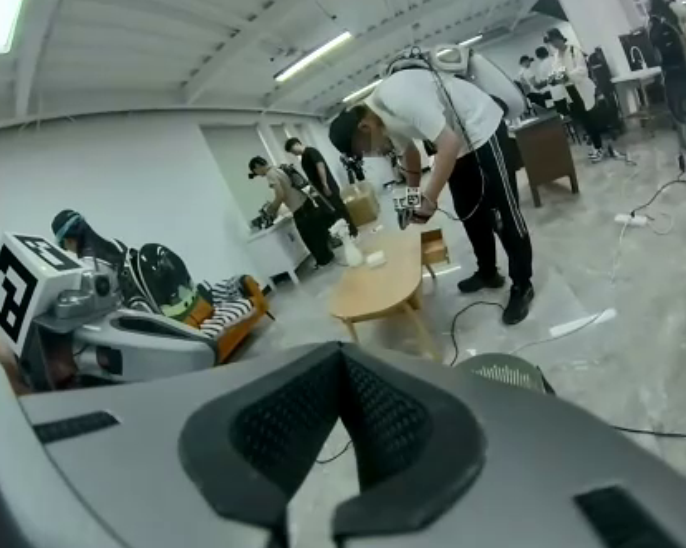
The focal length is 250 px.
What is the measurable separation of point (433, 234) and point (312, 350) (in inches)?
62.45

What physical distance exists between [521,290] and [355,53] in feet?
13.574

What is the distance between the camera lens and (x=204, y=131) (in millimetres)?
2844

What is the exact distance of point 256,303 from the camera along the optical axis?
2339 mm

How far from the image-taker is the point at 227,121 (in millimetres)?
3169

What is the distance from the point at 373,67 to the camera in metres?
3.999

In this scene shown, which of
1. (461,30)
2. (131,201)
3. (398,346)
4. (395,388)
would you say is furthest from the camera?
(461,30)

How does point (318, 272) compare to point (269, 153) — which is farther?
point (269, 153)

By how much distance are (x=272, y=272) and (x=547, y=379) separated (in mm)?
3121

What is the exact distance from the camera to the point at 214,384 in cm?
7.0

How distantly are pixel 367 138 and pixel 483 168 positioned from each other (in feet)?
1.868

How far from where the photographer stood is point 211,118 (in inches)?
114.07

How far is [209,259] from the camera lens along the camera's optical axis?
8.947 feet

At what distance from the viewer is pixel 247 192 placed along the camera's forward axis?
3439mm

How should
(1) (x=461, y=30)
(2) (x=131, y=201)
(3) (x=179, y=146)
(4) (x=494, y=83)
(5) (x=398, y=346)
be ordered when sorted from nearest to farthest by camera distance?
(4) (x=494, y=83) → (5) (x=398, y=346) → (2) (x=131, y=201) → (3) (x=179, y=146) → (1) (x=461, y=30)

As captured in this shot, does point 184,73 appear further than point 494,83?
Yes

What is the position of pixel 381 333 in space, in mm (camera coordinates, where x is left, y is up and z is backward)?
(-255, -398, -1667)

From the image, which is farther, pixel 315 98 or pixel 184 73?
pixel 315 98

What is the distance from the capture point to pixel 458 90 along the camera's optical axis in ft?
2.851

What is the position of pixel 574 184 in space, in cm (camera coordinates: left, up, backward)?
(-208.3, 70.0, -167.1)

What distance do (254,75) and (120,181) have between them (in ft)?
7.917

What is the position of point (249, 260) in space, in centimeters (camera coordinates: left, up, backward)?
(124.6, 15.2, -324.4)

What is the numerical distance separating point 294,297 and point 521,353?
7.782ft
